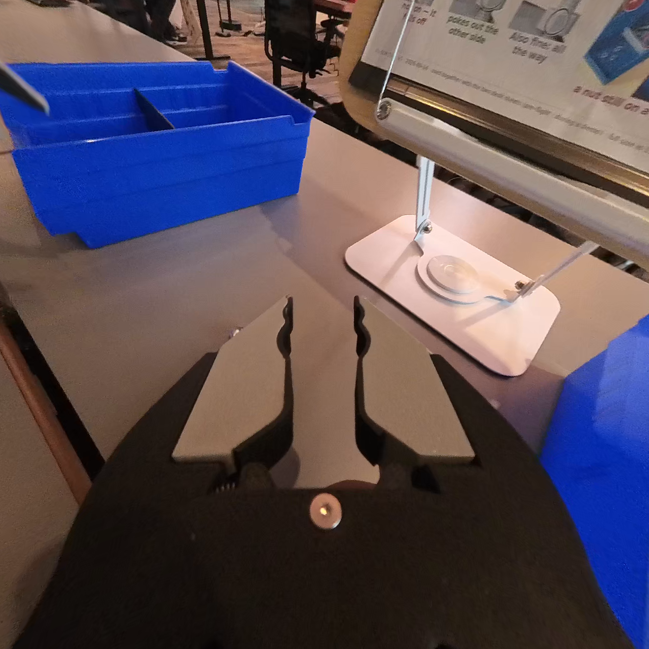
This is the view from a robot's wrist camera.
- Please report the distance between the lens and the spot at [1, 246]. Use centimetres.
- Close to 27.5 cm.
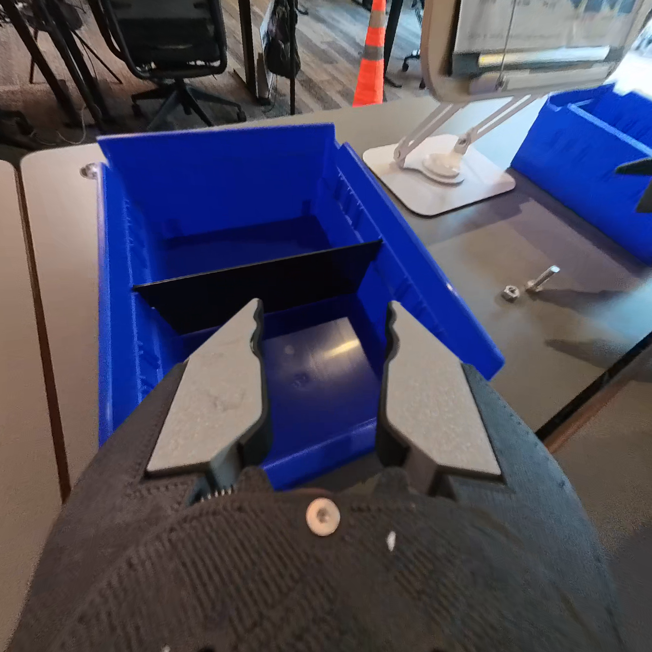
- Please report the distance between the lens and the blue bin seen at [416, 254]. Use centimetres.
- Close to 21.2 cm.
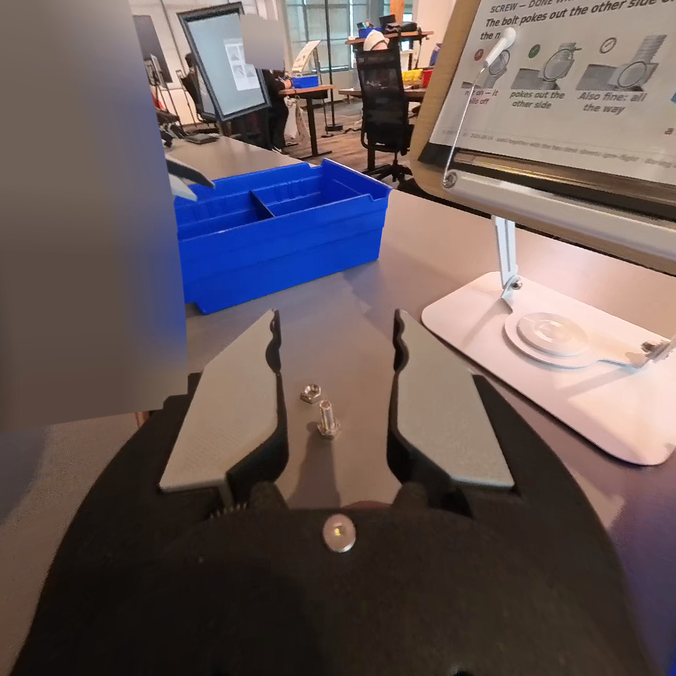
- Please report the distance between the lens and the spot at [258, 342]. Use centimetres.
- Close to 10.6 cm.
